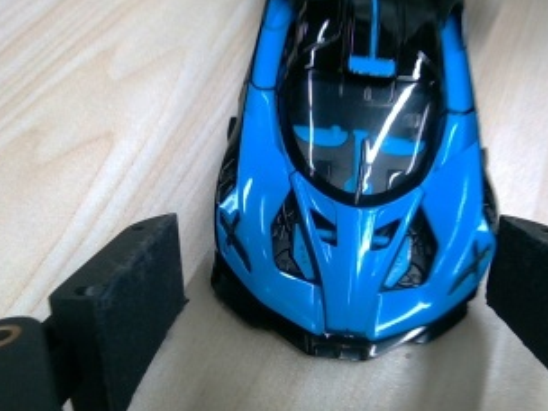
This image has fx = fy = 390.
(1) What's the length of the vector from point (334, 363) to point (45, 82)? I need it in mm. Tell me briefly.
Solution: Straight-line distance, point (334, 363) to point (45, 82): 129 mm.
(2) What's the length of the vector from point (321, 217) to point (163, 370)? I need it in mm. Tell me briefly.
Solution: Straight-line distance, point (321, 217) to point (163, 370): 55 mm.
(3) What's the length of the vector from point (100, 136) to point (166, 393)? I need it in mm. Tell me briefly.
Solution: Straight-line distance, point (100, 136) to point (166, 393): 80 mm.
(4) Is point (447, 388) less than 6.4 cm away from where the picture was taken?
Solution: Nope
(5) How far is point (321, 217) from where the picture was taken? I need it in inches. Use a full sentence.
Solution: The range from the camera to point (321, 217) is 3.6 in.
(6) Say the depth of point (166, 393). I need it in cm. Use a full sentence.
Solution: From where the picture was taken, point (166, 393) is about 9.6 cm away.
